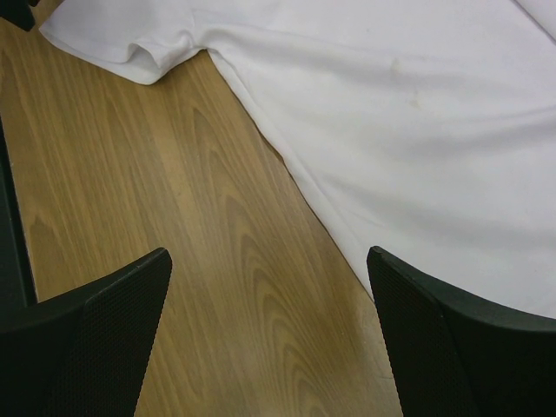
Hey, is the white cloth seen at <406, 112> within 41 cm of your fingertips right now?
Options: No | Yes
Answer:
Yes
